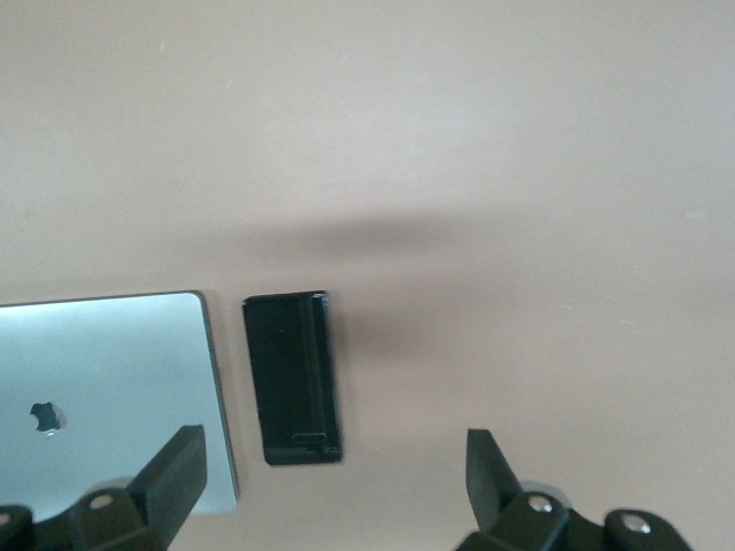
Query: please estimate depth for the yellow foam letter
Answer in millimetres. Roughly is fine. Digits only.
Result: Not visible
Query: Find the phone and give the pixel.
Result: (293, 375)
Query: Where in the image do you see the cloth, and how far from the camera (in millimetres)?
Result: Not in frame
